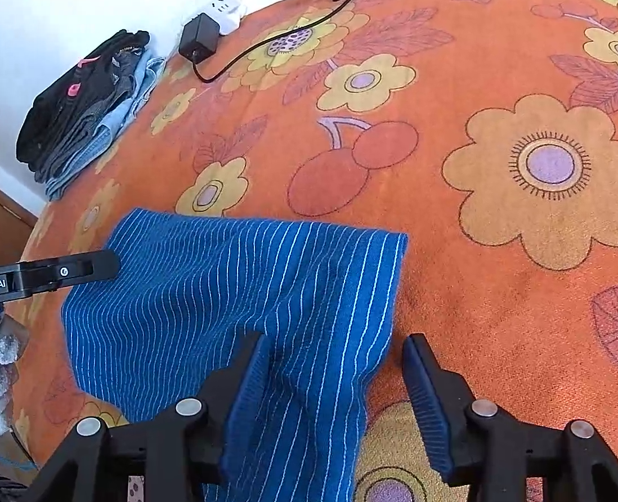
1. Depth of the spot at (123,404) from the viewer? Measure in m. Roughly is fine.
0.16 meters
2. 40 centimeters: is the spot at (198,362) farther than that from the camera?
no
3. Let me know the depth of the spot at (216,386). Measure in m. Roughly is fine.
0.09 meters
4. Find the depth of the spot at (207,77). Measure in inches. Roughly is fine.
14 inches
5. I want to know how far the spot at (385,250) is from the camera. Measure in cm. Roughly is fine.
12 centimeters
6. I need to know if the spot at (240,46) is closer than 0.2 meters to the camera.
no
